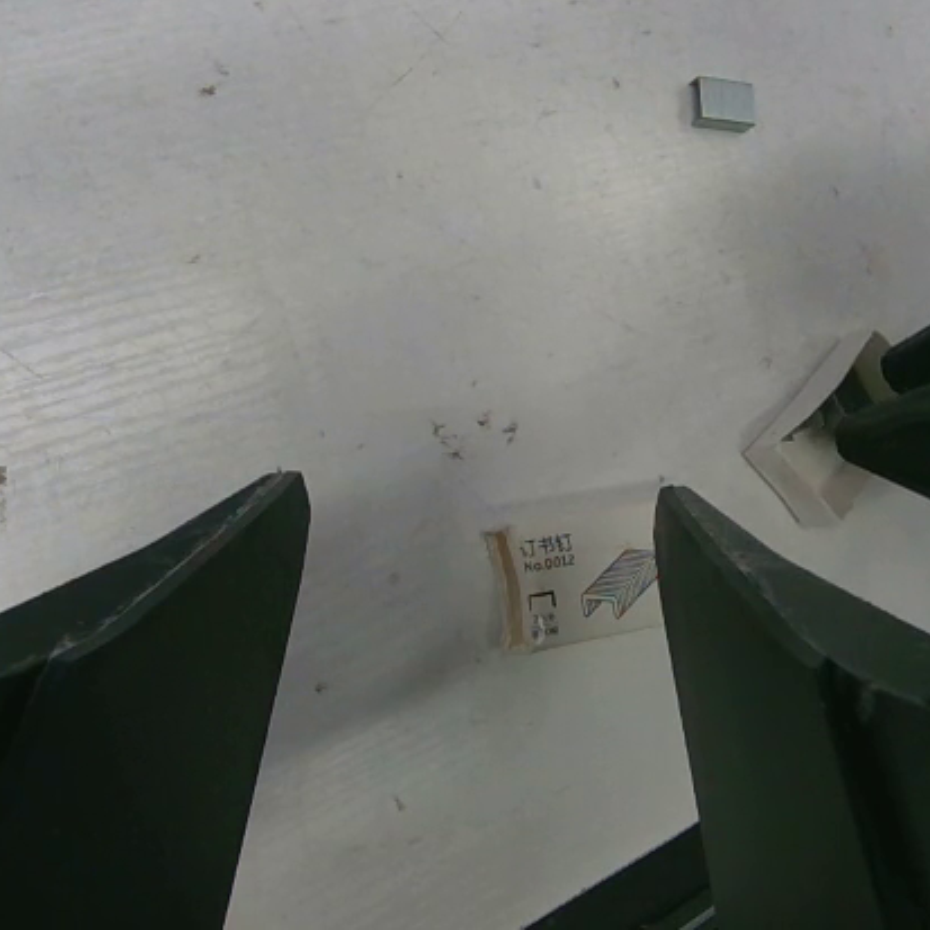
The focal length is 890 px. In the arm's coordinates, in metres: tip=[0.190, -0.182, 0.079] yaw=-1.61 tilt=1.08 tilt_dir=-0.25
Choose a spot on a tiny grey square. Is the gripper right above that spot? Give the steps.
Tiny grey square: at (723, 102)
Spot straight below the gripper: (385, 510)
Offset right in the image ≈ 0.090 m
Offset up in the image ≈ 0.117 m
Image right, in the arm's axes = (cos(yaw), sin(yaw)) = (cos(-1.61), sin(-1.61)) = (-0.039, -0.999)
Image up, in the arm's axes = (-sin(yaw), cos(yaw)) = (0.999, -0.039)
Move = offset right × image right + offset up × image up = 0.090 × (-0.039, -0.999) + 0.117 × (0.999, -0.039) = (0.113, -0.094) m
Goal = tip + move = (0.190, -0.182) + (0.113, -0.094) = (0.303, -0.276) m
Length of the move = √(0.113² + (-0.094)²) = 0.147 m
Lined up (within 0.02 m)? 0.147 ≥ 0.02, so no
